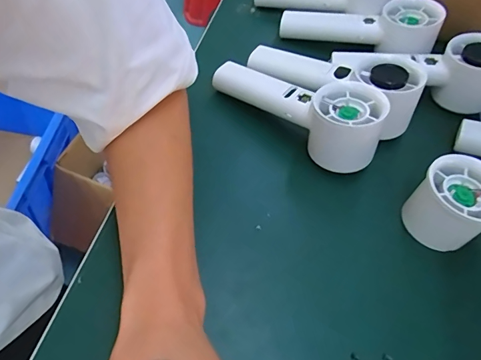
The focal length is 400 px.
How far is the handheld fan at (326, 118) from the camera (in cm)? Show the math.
Edge pixels: (212, 85), (388, 113)
Actual span ≈ 15.7 cm
Span in the image = √((388 - 212)² + (113 - 85)²) = 178 px
Depth = focal length · actual span / span in the image = 400 · 15.7 / 178 = 35.3 cm
